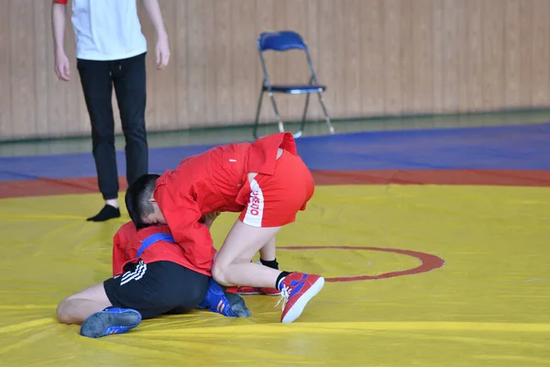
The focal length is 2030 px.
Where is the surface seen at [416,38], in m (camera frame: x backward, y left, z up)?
(-21.81, -1.52, 1.56)

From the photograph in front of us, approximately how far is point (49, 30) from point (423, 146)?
3.78m

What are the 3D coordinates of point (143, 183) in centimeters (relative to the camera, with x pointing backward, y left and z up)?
(-625, 40, 0)

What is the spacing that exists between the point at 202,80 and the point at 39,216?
9983mm

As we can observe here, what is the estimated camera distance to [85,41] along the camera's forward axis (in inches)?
383

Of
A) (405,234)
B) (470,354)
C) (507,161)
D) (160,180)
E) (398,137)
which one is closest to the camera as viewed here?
(470,354)

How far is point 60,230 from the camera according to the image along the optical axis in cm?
907

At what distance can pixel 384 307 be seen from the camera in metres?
5.90

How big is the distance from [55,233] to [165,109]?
34.6 feet

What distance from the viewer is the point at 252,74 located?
20141mm

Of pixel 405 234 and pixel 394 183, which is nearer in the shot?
pixel 405 234

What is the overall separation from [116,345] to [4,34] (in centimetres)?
1262

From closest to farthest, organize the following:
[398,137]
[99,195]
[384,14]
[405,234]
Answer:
[405,234] → [99,195] → [398,137] → [384,14]

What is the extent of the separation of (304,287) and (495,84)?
57.4ft

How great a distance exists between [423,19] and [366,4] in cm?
100

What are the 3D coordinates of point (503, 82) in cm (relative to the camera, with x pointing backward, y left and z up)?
(-2303, -259, 115)

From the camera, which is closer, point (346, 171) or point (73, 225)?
point (73, 225)

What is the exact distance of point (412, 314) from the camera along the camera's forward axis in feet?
18.8

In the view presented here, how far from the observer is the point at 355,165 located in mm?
13953

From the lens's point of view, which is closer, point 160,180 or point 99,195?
point 160,180

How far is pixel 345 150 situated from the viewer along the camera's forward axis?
15852 millimetres

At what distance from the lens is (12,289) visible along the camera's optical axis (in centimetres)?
664

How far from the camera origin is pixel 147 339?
536 cm
